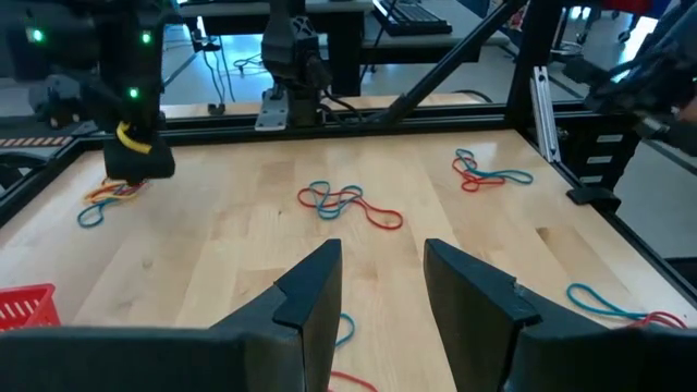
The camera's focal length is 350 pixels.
pixel (222,278) vs pixel (246,205), which is further away
Use a full sentence.
Of the pair pixel (222,278) and pixel (246,205), the one farther out is pixel (246,205).
Please identify which of pixel (474,374) and pixel (542,135) is nearest the camera. Use a full sentence.
For pixel (474,374) versus pixel (542,135), closer to the camera is pixel (474,374).
Which has more distance from the camera: pixel (354,291) or pixel (390,49)? Use a full sentence.
Between pixel (390,49) and pixel (354,291), the more distant from the lens is pixel (390,49).
If you stretched a string from pixel (390,49) straight to pixel (111,271), how long would it be in centimeters? Use a full sentence.
Measured point to point, pixel (390,49) and pixel (111,271) are 74.8 cm apart.
What depth would a depth sensor at the camera report for pixel (111,271) in centimeters? Use a full sentence.
In camera coordinates, pixel (111,271) has a depth of 36.1 cm.
Not the pixel distance, the real one: how far is pixel (474,374) from pixel (542,135) in centimeters? Use a full sentence.
The segment joining pixel (474,374) and pixel (542,135) has a length of 54.2 cm.
